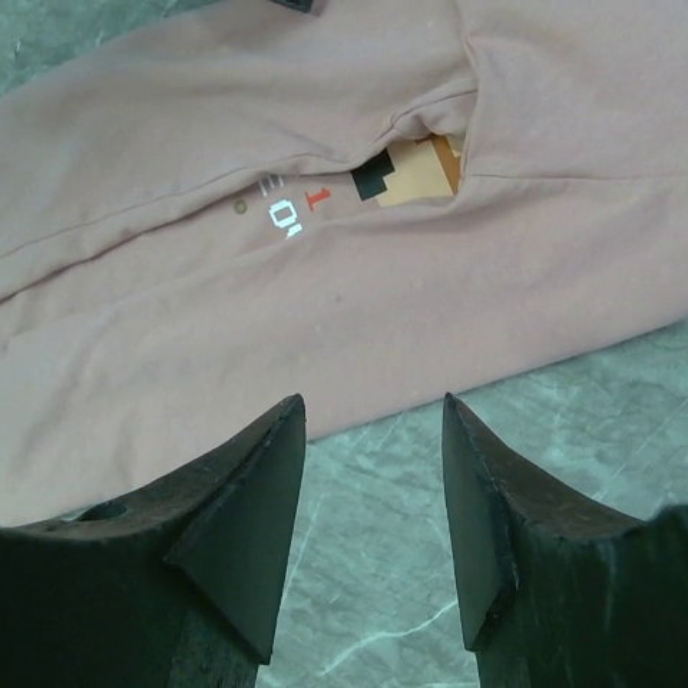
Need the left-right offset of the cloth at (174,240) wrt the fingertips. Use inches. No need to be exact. Looks like 4in left.
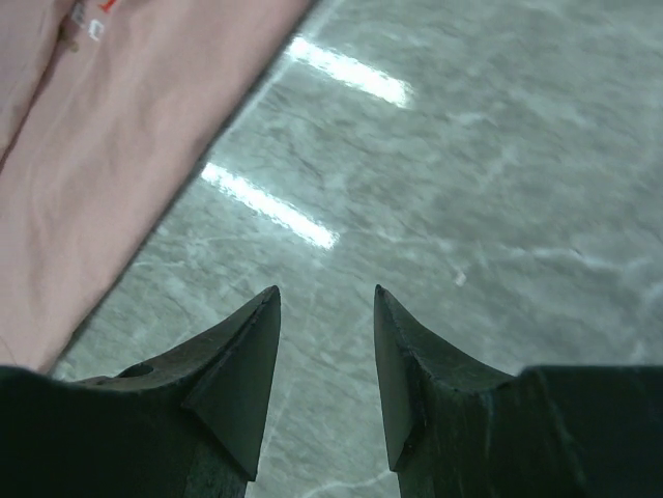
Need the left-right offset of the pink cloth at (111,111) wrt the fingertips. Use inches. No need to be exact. Looks like 6in left.
